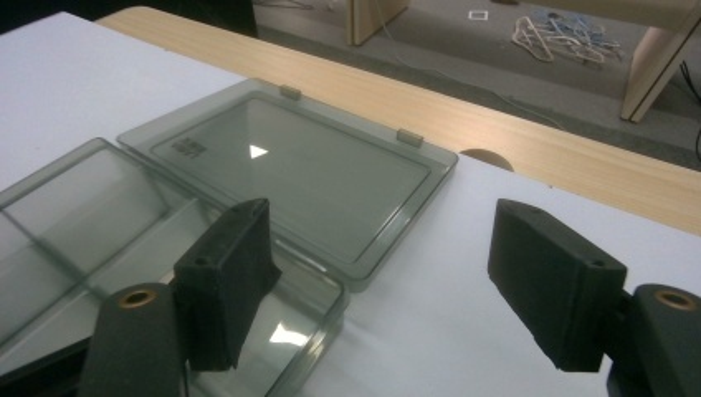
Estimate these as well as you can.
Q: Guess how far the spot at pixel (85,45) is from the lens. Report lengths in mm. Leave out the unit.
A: 393
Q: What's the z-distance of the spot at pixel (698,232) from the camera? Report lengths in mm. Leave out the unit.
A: 249
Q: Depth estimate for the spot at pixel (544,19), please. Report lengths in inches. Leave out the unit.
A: 73.9
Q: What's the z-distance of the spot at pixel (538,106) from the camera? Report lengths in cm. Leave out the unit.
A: 142.0
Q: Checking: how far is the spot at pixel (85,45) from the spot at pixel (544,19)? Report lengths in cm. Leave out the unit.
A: 213.0
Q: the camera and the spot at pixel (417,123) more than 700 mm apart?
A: No.
